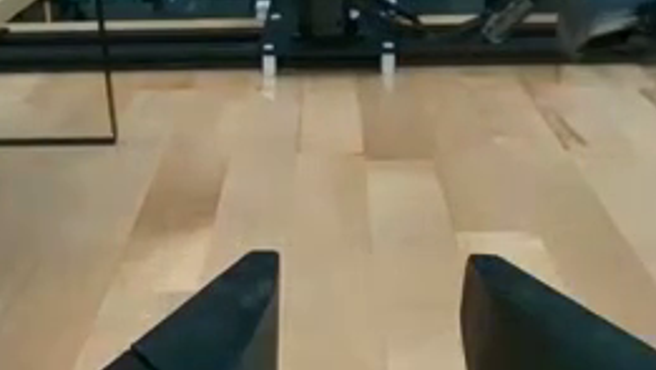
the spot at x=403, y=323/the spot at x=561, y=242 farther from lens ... spot at x=561, y=242
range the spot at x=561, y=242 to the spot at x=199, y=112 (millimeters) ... 309
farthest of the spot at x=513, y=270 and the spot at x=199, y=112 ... spot at x=199, y=112
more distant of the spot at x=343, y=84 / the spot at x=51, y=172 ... spot at x=343, y=84
